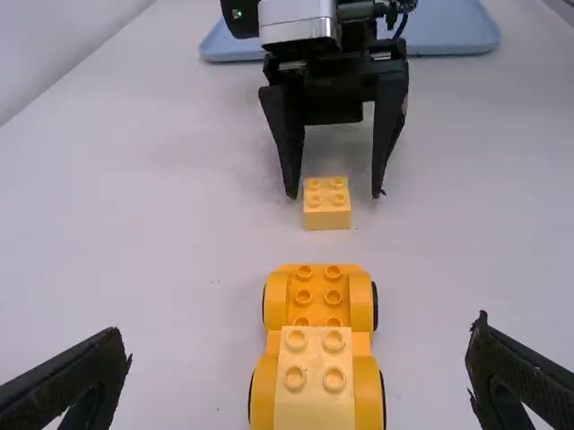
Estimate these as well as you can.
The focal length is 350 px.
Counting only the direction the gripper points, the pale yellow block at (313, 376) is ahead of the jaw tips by 3 cm.
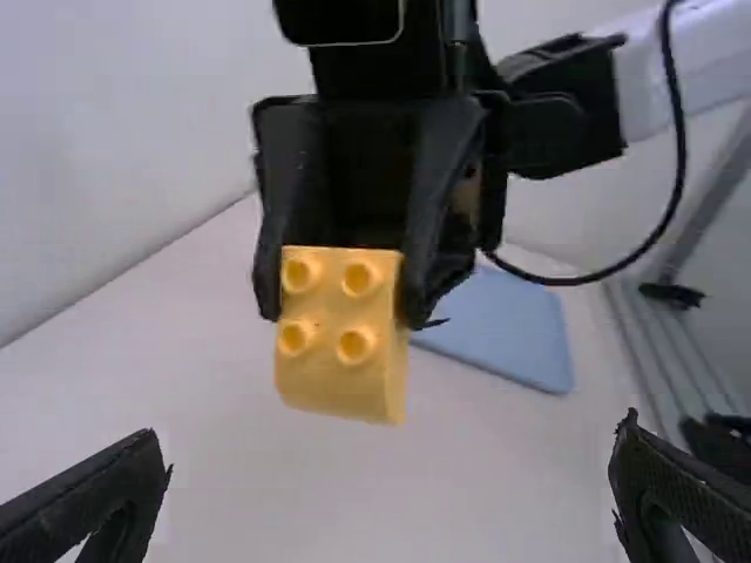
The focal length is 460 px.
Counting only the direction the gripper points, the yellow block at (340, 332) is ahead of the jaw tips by 3 cm.
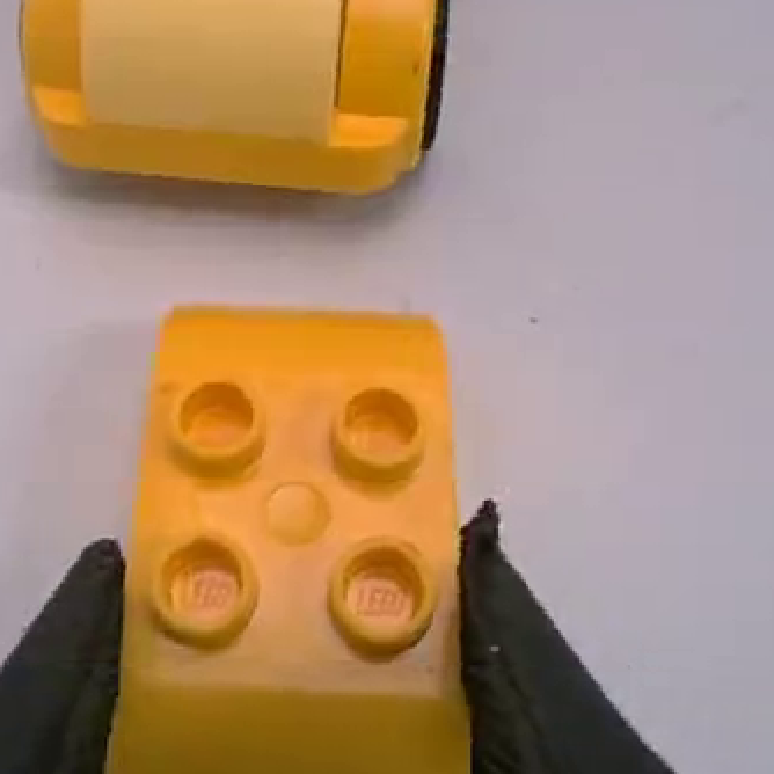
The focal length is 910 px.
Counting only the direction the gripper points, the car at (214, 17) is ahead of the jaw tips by 4 cm.
